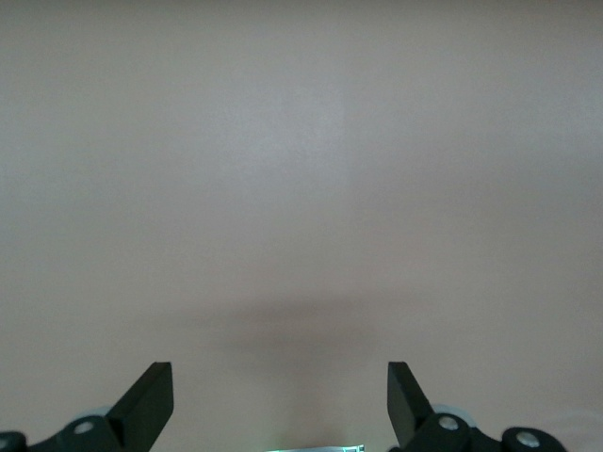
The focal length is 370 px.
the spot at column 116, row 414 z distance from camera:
4.5 inches
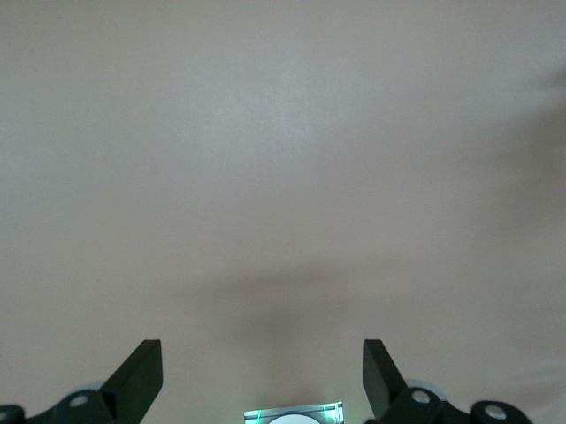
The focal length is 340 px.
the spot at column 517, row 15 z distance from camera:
21.0 inches
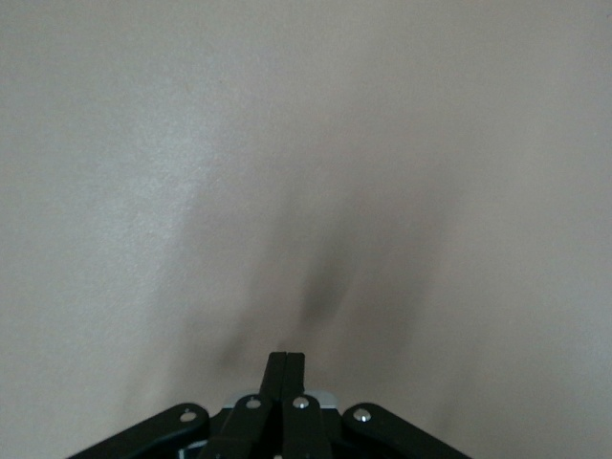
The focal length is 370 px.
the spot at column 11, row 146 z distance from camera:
6.1 inches
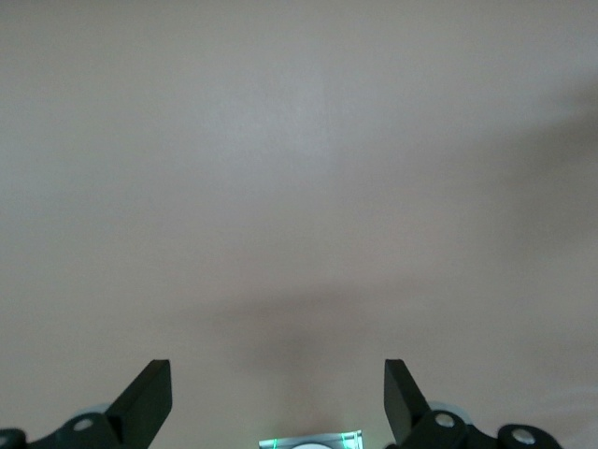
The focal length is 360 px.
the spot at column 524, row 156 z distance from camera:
23.0 inches
